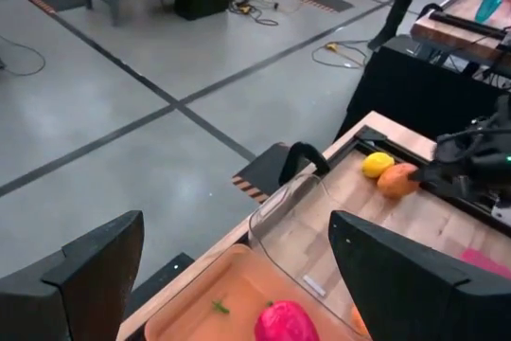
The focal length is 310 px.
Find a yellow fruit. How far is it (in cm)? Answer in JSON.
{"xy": [378, 164], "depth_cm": 63.8}
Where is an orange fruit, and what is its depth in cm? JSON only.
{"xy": [398, 180], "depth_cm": 59.6}
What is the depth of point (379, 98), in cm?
164.3
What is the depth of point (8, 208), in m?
1.582
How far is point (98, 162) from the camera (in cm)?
183.4
